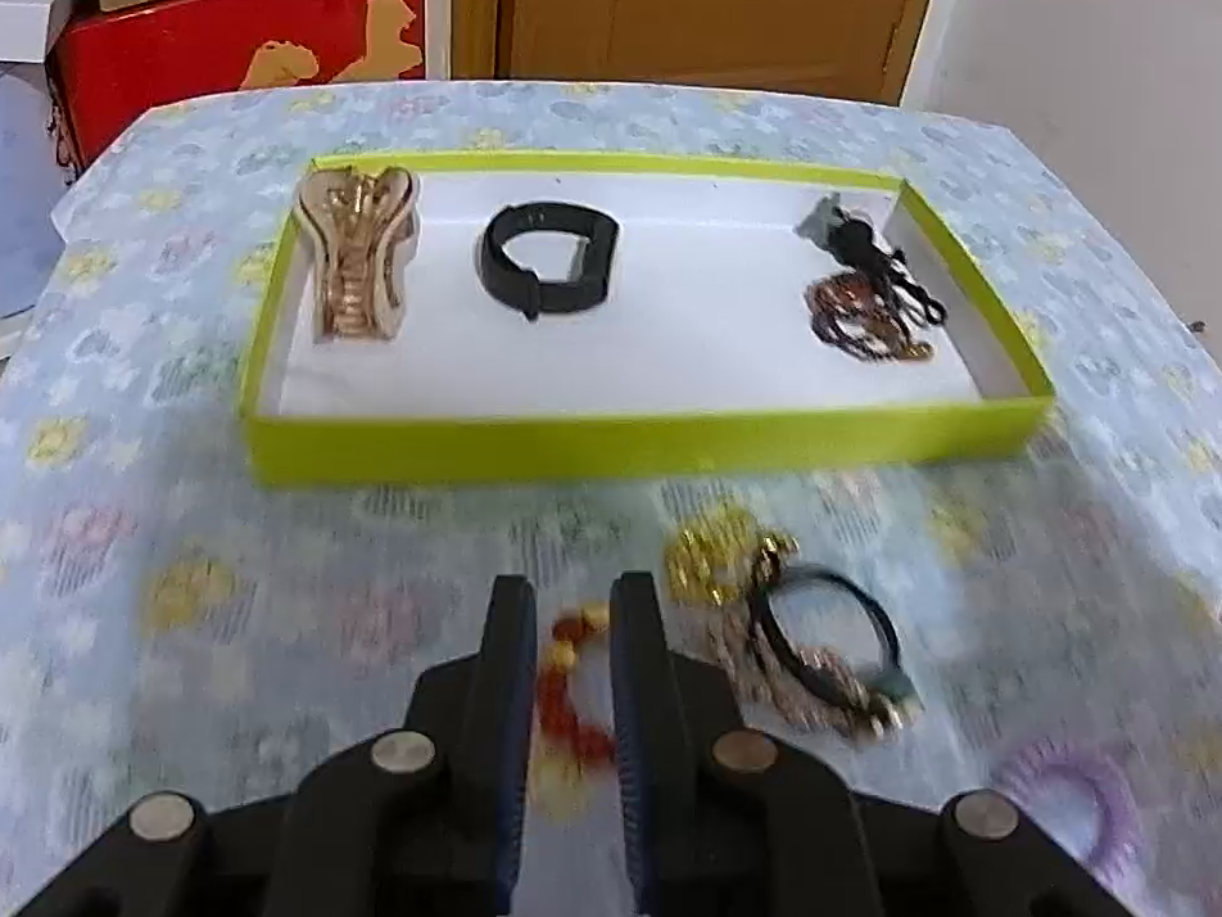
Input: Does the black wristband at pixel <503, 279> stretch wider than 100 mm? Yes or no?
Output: no
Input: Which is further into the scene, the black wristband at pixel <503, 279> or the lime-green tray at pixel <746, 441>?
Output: The black wristband is further away.
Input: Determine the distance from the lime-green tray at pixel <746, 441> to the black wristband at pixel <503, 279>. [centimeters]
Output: They're about 11.2 cm apart.
